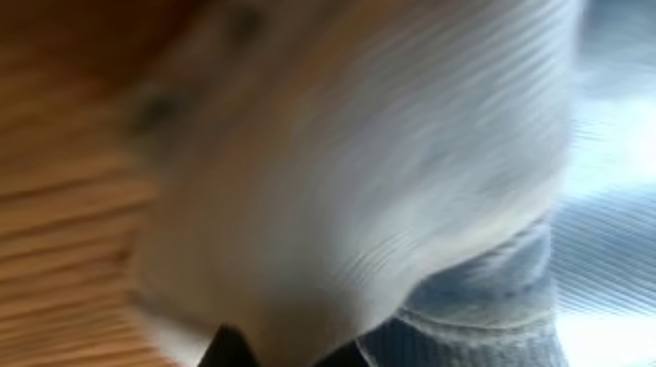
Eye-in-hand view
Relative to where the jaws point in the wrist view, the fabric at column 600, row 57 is 29 millimeters up.
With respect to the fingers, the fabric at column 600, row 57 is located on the right.
